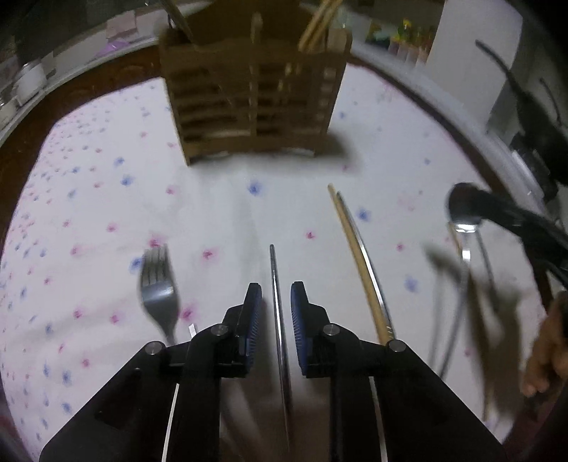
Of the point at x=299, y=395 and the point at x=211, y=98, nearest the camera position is the point at x=299, y=395.
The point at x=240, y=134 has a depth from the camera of 18.5 cm.
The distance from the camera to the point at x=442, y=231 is 18.4 cm.
